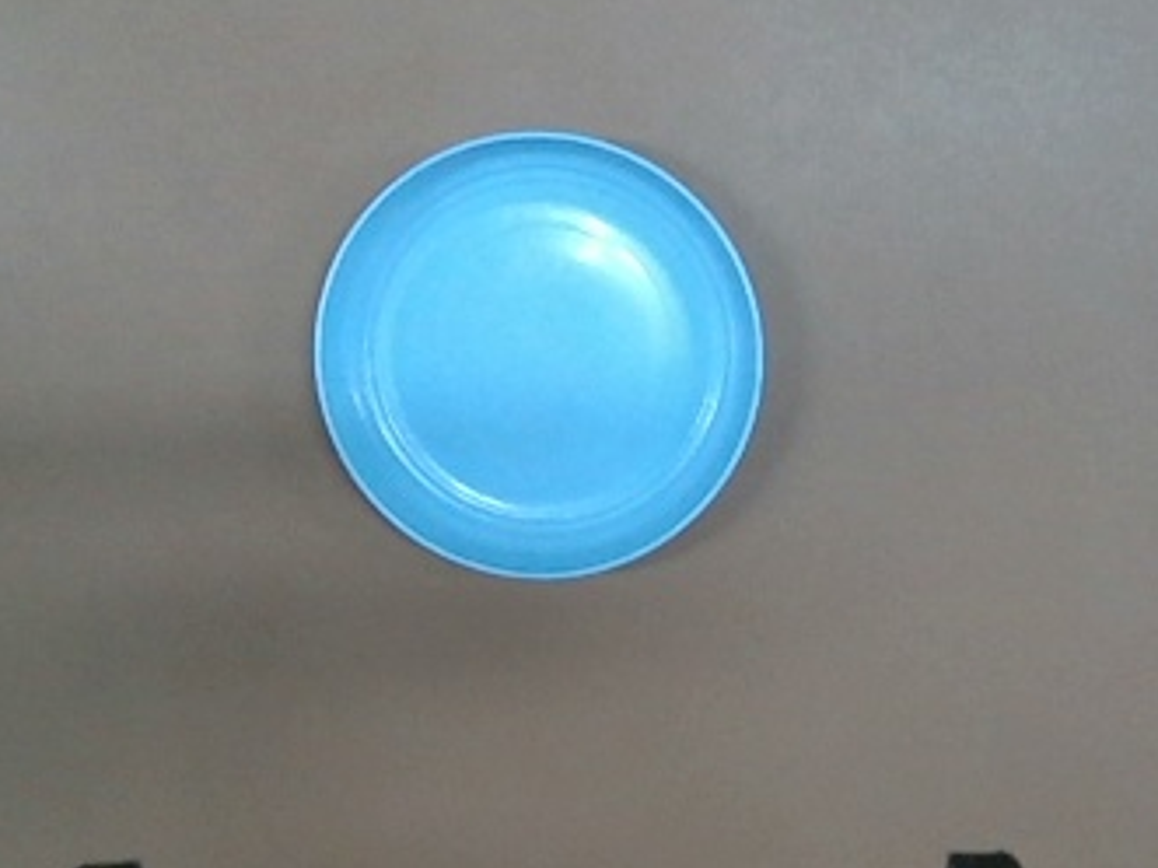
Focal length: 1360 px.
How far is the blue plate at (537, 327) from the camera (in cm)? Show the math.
Actual size ≈ 19.6 cm
Edge pixels: (316, 355), (760, 355)
Apparent size = 760 - 316 = 444 px
Distance = focal length × actual size / apparent size = 1360 × 19.6 / 444 = 60.0 cm
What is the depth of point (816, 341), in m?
0.610
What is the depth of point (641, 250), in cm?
60.1
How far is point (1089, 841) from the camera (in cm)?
63.2
